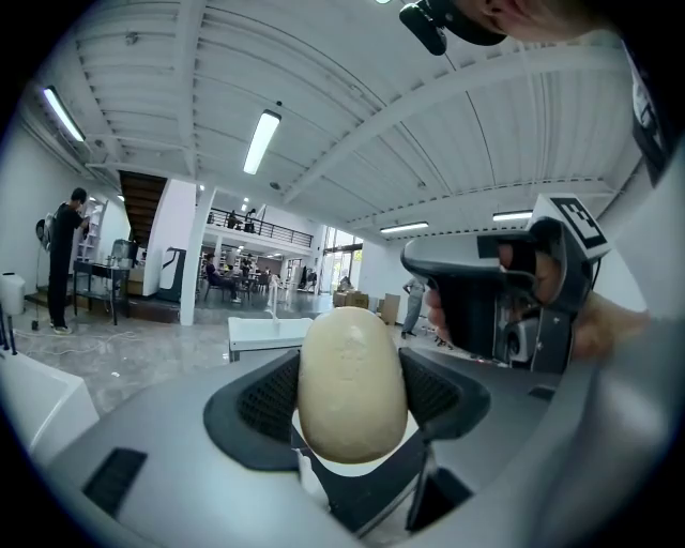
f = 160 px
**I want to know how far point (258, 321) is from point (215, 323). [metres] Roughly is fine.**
2.5m.

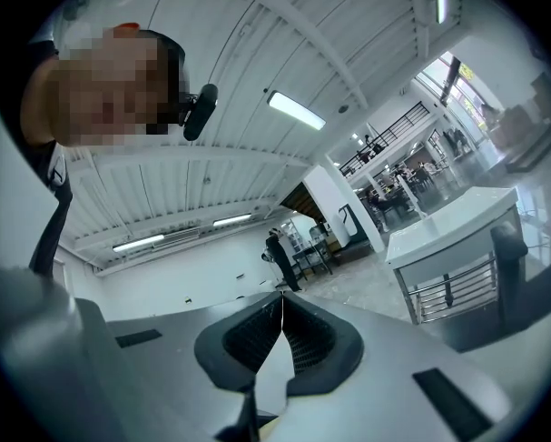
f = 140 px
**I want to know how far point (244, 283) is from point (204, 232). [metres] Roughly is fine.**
2.1m.

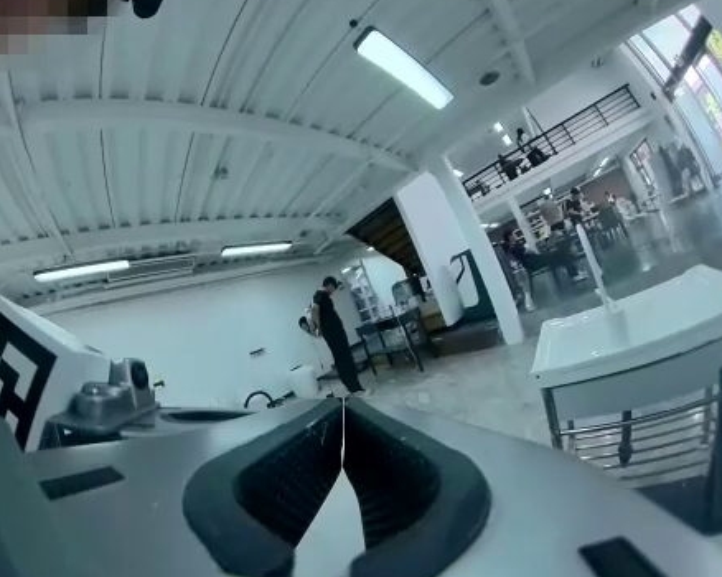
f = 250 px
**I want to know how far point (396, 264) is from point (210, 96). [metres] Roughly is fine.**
4.2m.

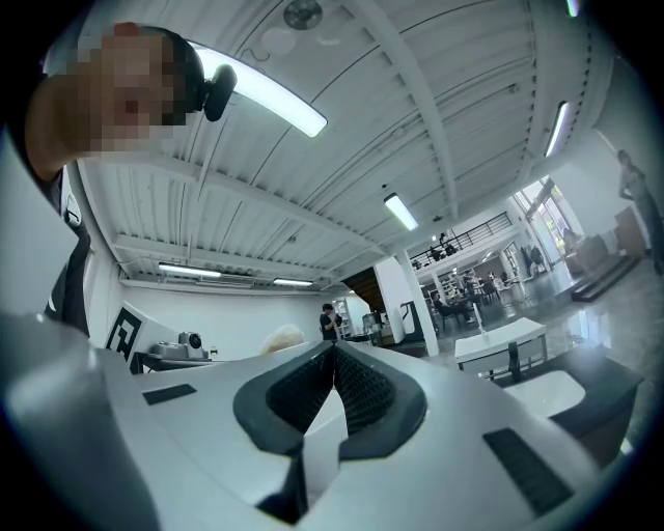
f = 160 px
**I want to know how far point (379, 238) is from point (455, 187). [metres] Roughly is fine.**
1.9m.

